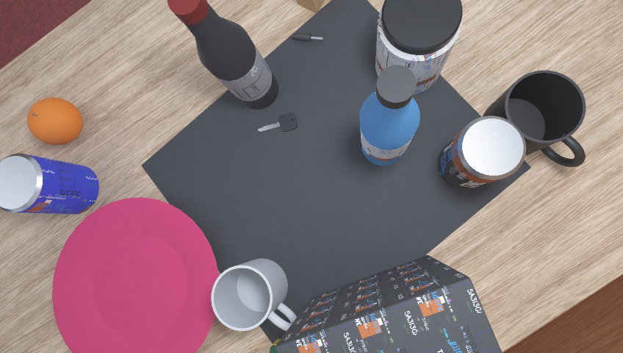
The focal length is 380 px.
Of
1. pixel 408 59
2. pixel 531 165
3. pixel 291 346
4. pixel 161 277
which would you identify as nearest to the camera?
pixel 291 346

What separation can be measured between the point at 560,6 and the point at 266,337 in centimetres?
59.0

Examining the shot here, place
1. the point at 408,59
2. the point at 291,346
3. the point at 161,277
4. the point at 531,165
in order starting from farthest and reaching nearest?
1. the point at 161,277
2. the point at 531,165
3. the point at 408,59
4. the point at 291,346

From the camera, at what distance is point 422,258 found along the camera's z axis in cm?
48.3

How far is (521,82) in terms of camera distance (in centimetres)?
43.8

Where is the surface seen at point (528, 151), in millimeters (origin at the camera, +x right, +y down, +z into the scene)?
(258, -29, 456)

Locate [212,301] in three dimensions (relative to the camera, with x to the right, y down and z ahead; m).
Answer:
(-0.114, 0.144, 0.444)

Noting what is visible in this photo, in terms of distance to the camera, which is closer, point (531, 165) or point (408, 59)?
point (408, 59)

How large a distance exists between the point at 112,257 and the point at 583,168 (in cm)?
64.8

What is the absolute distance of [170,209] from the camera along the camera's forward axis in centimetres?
53.5

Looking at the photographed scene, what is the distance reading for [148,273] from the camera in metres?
0.544

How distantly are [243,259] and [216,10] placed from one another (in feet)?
1.229

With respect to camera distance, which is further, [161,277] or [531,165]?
[161,277]

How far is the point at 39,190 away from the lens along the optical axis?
470 millimetres

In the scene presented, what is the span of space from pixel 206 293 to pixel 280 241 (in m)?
0.121

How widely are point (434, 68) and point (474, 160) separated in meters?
0.125

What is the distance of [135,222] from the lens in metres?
0.550

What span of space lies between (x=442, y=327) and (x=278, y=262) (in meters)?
0.275

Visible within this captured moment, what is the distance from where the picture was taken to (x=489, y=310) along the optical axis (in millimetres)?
480

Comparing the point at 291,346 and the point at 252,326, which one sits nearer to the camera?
the point at 291,346

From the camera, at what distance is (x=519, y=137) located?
38.1 centimetres

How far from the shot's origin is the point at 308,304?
45.5 cm

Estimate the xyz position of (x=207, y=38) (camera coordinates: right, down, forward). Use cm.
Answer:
(-10.0, -13.3, 37.1)
